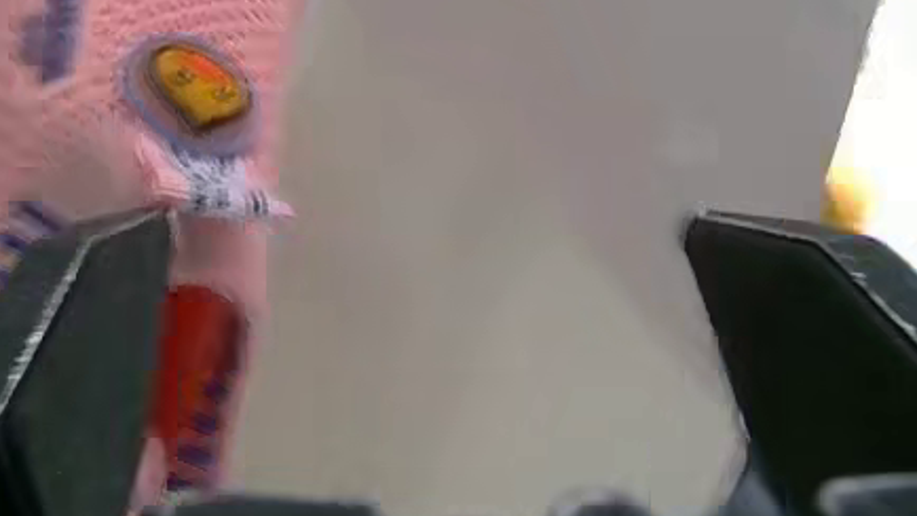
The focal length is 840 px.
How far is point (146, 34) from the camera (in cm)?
15.0
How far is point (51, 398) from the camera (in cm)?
6.6
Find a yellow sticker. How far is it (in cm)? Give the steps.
Location: (208, 96)
Opposite edges: (160, 46), (231, 121)
Size in the image = sqrt((231 - 160)**2 + (121 - 46)**2) = 103 px
Actual size ~ 1.8 cm
Distance from the camera = focal length * actual size / size in the image = 840 * 1.8 / 103 = 14.7 cm
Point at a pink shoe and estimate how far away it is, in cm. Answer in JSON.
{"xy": [115, 1], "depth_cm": 14.9}
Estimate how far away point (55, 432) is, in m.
0.07
